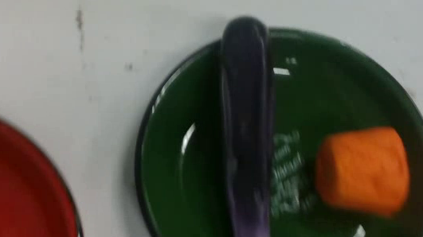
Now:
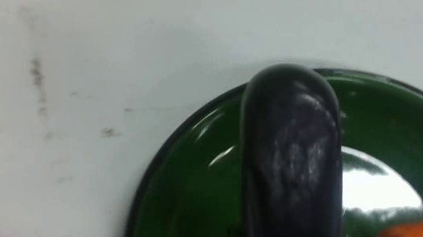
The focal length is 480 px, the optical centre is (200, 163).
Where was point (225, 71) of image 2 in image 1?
[220, 33]
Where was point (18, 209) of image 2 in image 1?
[57, 115]
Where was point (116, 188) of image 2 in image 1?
[132, 107]
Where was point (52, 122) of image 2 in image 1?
[87, 56]
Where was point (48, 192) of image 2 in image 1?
[80, 106]
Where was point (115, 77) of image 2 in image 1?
[137, 29]
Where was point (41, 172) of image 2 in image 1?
[75, 90]
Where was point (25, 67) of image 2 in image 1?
[69, 15]
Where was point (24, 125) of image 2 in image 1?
[65, 56]
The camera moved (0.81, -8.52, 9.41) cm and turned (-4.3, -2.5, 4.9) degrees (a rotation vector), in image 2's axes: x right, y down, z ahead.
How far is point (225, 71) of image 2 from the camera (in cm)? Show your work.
In image 1: (220, 33)
Lens distortion: small
Corrected for the turn = (220, 33) rotated by (4.3, 2.5, -4.9) degrees = (229, -9)
Disparity in y = -9 - 71 = -80 px
Pixels from centre = -9 - 163 = -172 px
Depth = (focal length * move down - pixels from centre * move ahead) / disparity = (480 * (-8.52) - (-172) * 9.41) / (-80) = (-4089.6 - (-1618.52)) / (-80) = -2471.08 / (-80) = 30.9 cm
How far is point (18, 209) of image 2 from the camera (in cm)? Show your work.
In image 1: (57, 115)
Lens distortion: small
Corrected for the turn = (57, 115) rotated by (4.3, 2.5, -4.9) degrees = (73, 91)
Disparity in y = 91 - 209 = -118 px
Pixels from centre = 91 - 163 = -72 px
Depth = (focal length * move down - pixels from centre * move ahead) / disparity = (480 * (-8.52) - (-72) * 9.41) / (-118) = (-4089.6 - (-677.52)) / (-118) = -3412.08 / (-118) = 28.9 cm
